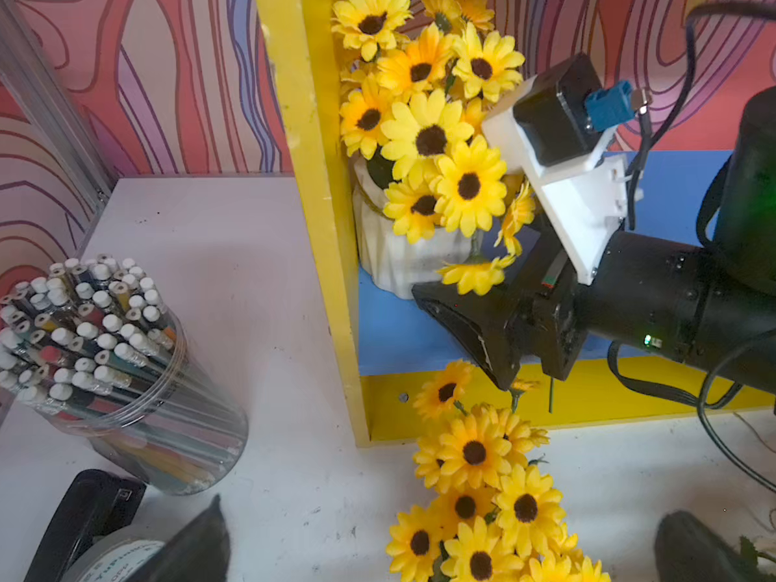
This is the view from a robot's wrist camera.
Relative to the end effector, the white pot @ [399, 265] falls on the left.
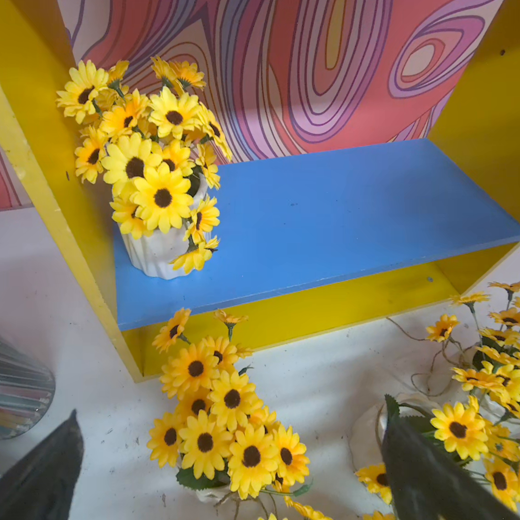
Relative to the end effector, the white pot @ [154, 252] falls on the left.
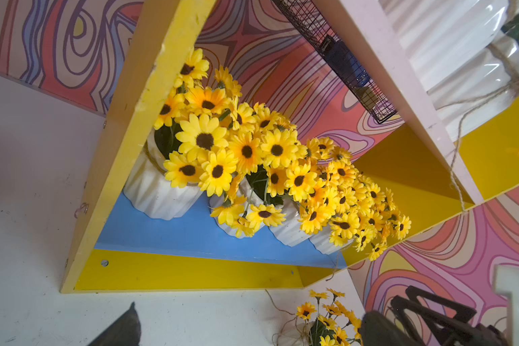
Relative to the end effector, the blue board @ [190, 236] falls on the left.
